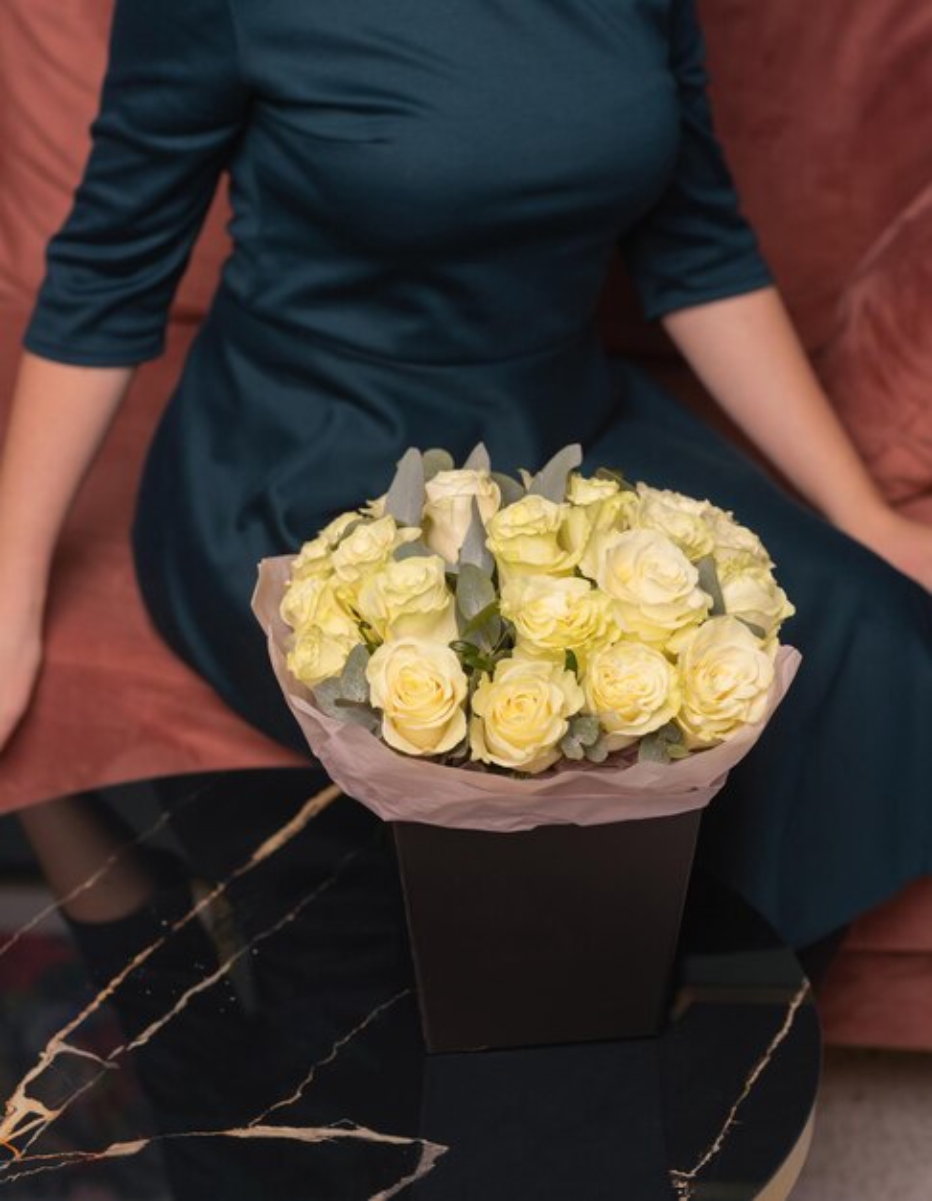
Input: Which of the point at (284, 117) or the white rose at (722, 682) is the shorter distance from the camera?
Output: the white rose at (722, 682)
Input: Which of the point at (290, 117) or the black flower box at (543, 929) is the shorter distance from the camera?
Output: the black flower box at (543, 929)
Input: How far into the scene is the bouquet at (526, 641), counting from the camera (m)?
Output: 1.346 m
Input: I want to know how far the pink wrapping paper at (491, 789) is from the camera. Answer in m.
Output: 1.343 m
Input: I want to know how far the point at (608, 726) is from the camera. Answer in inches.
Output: 52.9 in
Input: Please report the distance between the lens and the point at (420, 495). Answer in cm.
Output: 143.1 cm
